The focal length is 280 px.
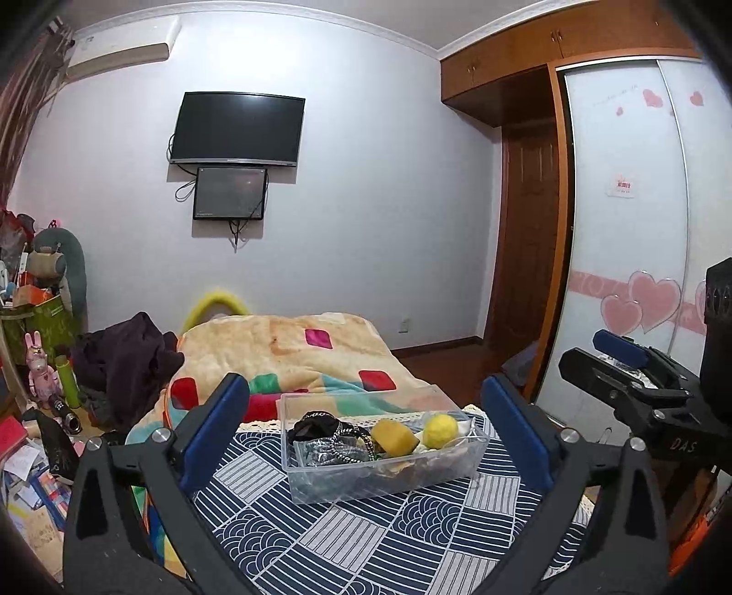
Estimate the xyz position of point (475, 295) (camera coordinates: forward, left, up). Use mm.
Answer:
(2370, -963, 3)

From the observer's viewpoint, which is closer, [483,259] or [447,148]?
[447,148]

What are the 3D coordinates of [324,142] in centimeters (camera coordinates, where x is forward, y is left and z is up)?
(149.9, 25.0, 92.4)

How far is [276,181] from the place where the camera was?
4.722 feet

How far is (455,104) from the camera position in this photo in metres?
1.772

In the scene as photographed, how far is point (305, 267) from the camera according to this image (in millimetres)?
1647

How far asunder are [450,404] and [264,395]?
395 mm

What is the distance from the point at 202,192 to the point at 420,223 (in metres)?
1.423

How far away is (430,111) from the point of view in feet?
5.750

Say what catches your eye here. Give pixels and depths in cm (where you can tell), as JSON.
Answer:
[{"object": "blue patterned cloth", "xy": [357, 540]}, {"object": "clear plastic bin", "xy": [366, 481]}, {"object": "TV", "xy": [238, 128], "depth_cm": 120.4}, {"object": "yellow ball", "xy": [440, 430], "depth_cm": 31.0}, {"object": "patchwork blanket", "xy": [293, 353], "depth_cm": 77.7}, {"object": "yellow sponge", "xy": [394, 436], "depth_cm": 29.6}]

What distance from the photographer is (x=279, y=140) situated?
1326mm

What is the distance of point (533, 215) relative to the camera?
1.872m

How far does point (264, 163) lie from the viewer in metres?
1.327

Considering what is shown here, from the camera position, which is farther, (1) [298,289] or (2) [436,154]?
(2) [436,154]

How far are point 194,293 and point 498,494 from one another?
1612 mm

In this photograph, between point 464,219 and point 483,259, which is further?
point 483,259

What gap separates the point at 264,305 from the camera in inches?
62.27

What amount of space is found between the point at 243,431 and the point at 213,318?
1.252 metres
